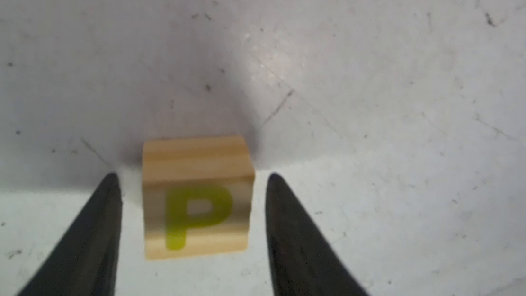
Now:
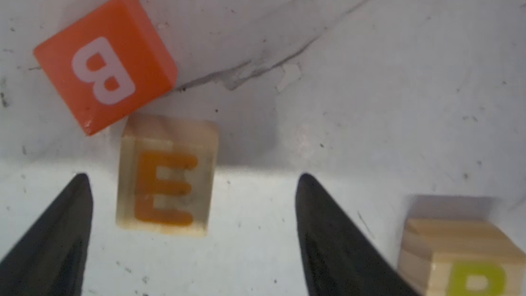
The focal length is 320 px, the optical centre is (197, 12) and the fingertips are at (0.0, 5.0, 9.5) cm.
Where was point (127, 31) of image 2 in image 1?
out of view
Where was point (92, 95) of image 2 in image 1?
out of view
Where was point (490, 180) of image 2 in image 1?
[237, 89]
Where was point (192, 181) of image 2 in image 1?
out of view
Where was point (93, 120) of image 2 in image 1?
out of view
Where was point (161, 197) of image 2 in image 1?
out of view
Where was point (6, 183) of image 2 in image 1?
out of view
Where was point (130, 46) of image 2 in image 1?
out of view
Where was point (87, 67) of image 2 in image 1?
out of view
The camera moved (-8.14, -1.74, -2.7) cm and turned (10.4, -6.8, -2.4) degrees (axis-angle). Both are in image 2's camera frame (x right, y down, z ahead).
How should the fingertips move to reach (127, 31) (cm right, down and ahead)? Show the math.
In image 1: out of view, so can't triangulate
Estimated depth ≈ 8.8 cm
Right of the camera = (x - centre x) · depth / focal length = (127 - 197) · 8.8 / 320 = -1.9 cm
Down from the camera = (y - centre y) · depth / focal length = (31 - 12) · 8.8 / 320 = 0.5 cm
Offset = (right, down, depth) - fingertips = (-1.9, 0.5, 8.8) - (0.0, 5.0, 9.5) = (-1.9, -4.5, -0.7) cm
Would the fingertips close on that exact spot? no
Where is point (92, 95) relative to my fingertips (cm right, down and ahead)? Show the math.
In image 1: out of view, so can't triangulate
Estimated depth ≈ 9.2 cm
Right of the camera ≈ -3.0 cm
Down from the camera ≈ 2.2 cm
Offset = (right, down, depth) - fingertips = (-3.0, 2.2, 9.2) - (0.0, 5.0, 9.5) = (-3.0, -2.8, -0.3) cm
Would the fingertips close on that exact spot? no
